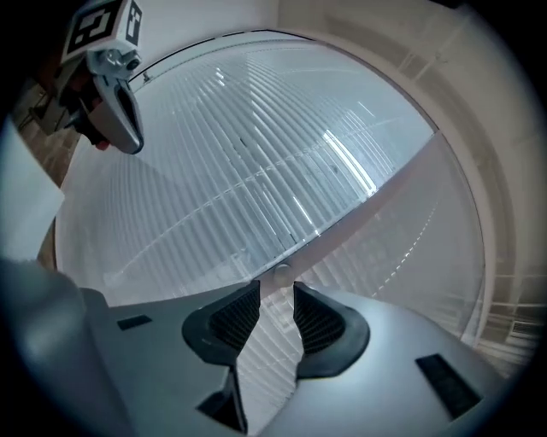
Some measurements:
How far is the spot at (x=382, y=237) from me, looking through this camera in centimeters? 19.7
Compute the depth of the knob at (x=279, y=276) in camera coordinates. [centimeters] 17.7
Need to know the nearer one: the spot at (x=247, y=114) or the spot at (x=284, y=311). spot at (x=284, y=311)
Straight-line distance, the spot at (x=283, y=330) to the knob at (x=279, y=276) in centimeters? 9.3
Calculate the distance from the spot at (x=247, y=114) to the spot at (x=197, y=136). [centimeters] 12.3
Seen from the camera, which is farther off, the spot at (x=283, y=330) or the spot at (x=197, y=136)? spot at (x=197, y=136)
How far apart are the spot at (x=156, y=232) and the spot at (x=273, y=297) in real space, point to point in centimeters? 23.3
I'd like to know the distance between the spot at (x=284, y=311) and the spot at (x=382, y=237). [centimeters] 21.5
